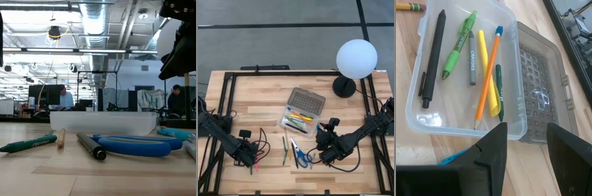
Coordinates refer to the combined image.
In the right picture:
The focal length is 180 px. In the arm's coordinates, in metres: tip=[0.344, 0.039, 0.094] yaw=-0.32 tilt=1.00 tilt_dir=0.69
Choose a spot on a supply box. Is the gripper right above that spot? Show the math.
Supply box: pixel (464, 122)
Where the gripper would land: (451, 151)
Error right in the image ≈ 0.009 m
Error up in the image ≈ 0.033 m
Image right, in the arm's axes = (cos(yaw), sin(yaw)) = (cos(-0.32), sin(-0.32)) = (0.949, -0.315)
Image up, in the arm's axes = (-sin(yaw), cos(yaw)) = (0.315, 0.949)
Move = error right * image right + error up * image up = 0.009 * (0.949, -0.315) + 0.033 * (0.315, 0.949) = (0.019, 0.028) m
Goal = tip + move = (0.344, 0.039) + (0.019, 0.028) = (0.363, 0.067) m
Distance to move = sqrt(0.019^2 + 0.028^2) = 0.034 m
Lined up (within 0.02 m)? 0.034 >= 0.02, so no
